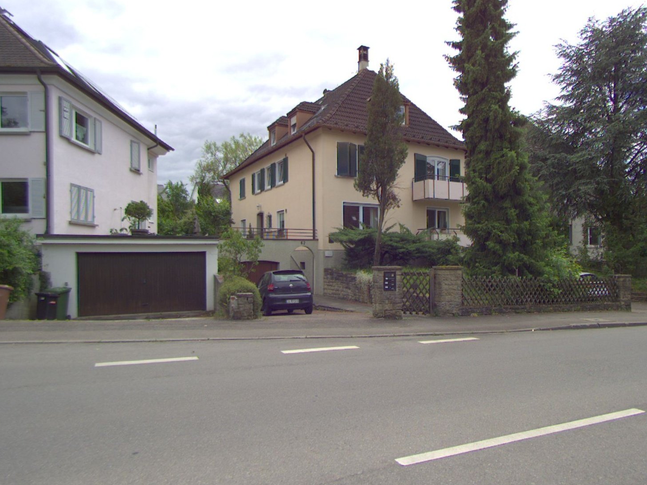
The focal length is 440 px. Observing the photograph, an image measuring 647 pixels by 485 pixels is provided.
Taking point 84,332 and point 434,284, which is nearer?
point 84,332

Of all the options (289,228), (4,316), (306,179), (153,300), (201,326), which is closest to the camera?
(201,326)

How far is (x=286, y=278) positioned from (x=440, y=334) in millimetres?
6419

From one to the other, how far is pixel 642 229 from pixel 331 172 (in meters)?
15.6

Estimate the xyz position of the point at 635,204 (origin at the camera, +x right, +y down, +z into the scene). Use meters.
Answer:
(17.53, -2.04, 23.99)

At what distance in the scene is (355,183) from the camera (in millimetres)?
18297

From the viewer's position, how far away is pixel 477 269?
14490 mm

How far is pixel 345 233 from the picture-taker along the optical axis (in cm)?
1786

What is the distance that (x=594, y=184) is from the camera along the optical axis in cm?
2507

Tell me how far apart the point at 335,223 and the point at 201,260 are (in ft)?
23.8

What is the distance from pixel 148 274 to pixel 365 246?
960 cm

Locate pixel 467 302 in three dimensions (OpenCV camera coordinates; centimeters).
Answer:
(421, 167, 1255)

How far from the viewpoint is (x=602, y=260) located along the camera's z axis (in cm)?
2225

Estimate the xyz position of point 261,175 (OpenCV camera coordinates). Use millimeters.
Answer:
(-3849, -3987, 27409)

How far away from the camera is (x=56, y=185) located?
15.5 meters

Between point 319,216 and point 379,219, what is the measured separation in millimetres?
3500

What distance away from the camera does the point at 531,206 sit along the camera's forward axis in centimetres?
1424

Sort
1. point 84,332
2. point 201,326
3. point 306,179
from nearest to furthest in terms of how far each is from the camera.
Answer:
point 84,332 → point 201,326 → point 306,179

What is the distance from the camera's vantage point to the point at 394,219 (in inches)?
893

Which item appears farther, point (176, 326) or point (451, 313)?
point (451, 313)

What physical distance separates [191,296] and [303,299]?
4.41 m

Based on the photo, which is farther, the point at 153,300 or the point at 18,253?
the point at 153,300

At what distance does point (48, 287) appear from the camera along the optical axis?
45.7 feet
